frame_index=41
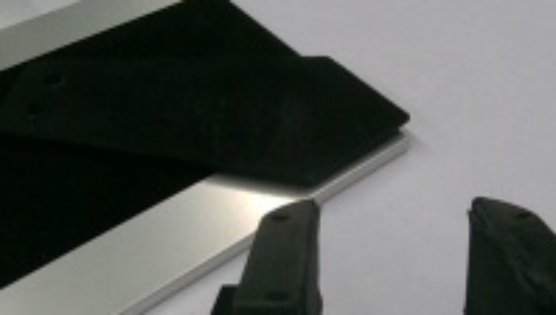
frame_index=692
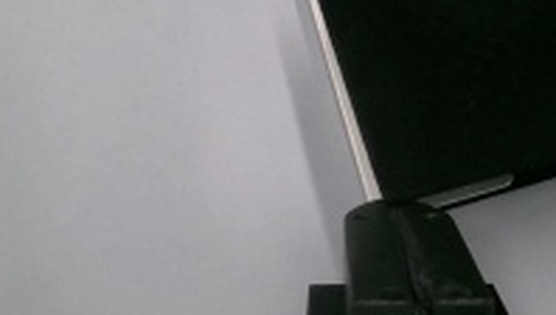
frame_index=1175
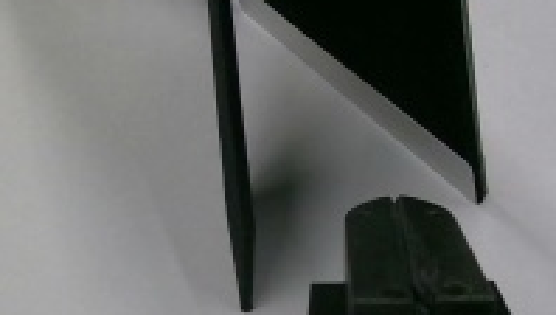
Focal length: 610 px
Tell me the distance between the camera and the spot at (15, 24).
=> The spot at (15, 24) appears at a camera distance of 325 mm.
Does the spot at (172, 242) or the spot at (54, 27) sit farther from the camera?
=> As for the spot at (172, 242) and the spot at (54, 27), the farther away is the spot at (54, 27).
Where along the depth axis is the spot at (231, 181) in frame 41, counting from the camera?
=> The depth of the spot at (231, 181) in frame 41 is 213 mm.
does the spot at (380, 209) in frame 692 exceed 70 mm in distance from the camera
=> Yep.
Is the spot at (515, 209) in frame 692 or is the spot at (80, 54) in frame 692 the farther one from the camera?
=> Looking at the spot at (515, 209) in frame 692 and the spot at (80, 54) in frame 692, the one further back is the spot at (80, 54) in frame 692.
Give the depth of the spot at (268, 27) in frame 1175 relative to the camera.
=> Seen from the camera, the spot at (268, 27) in frame 1175 lies at a depth of 290 mm.
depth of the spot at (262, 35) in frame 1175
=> The spot at (262, 35) in frame 1175 is at a depth of 292 mm.
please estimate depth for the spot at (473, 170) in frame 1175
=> The spot at (473, 170) in frame 1175 is at a depth of 208 mm.
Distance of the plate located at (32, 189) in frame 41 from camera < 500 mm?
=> Yep.
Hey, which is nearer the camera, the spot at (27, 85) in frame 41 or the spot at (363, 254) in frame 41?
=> Looking at the spot at (27, 85) in frame 41 and the spot at (363, 254) in frame 41, the camera sits closer to the spot at (363, 254) in frame 41.
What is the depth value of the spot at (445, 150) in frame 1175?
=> The distance between the camera and the spot at (445, 150) in frame 1175 comes out to 214 mm.
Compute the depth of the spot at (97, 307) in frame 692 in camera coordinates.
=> The camera sees the spot at (97, 307) in frame 692 at a depth of 131 mm.
